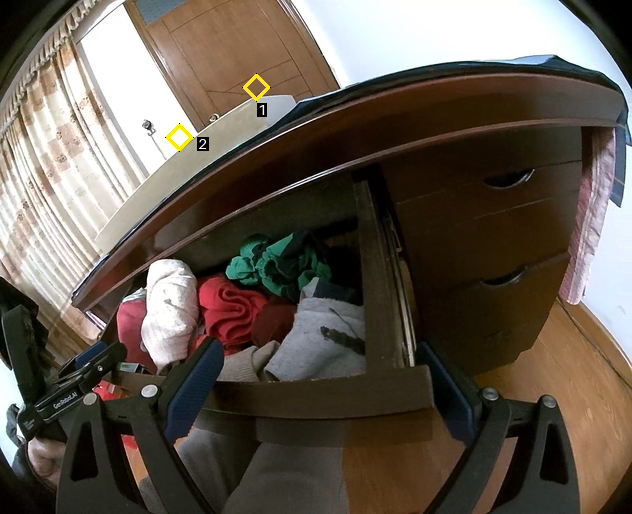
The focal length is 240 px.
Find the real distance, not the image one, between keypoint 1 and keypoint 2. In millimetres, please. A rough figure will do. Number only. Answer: 568
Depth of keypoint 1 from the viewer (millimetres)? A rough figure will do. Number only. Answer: 1113
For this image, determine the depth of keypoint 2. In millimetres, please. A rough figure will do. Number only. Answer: 1184
